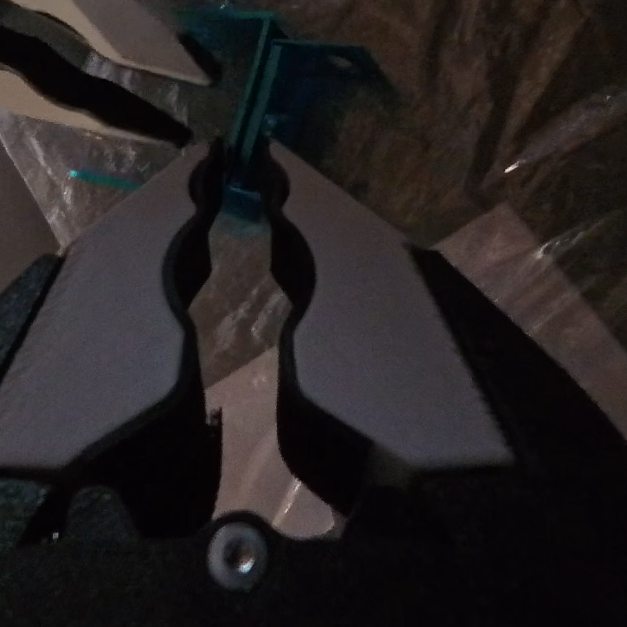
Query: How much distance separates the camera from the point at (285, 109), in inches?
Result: 5.9 in
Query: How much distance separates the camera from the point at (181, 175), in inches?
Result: 4.4 in
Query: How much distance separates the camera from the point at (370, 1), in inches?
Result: 6.0 in
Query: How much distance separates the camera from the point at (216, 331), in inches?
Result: 6.7 in
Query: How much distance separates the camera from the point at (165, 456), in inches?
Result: 2.9 in
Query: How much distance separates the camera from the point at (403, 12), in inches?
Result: 5.8 in
